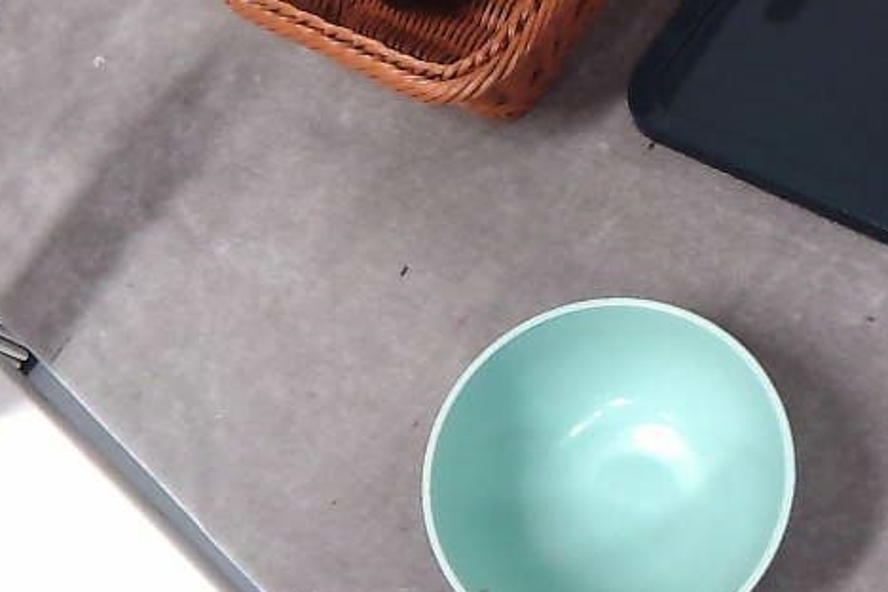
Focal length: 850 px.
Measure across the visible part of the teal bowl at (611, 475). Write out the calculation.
Actual size ≈ 11.8 cm
Edge pixels: (456, 385), (766, 570)
Size in pixels = √((766 - 456)² + (570 - 385)²) = 361 px
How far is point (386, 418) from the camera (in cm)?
37.8
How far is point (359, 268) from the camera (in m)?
0.411
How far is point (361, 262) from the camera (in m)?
0.411
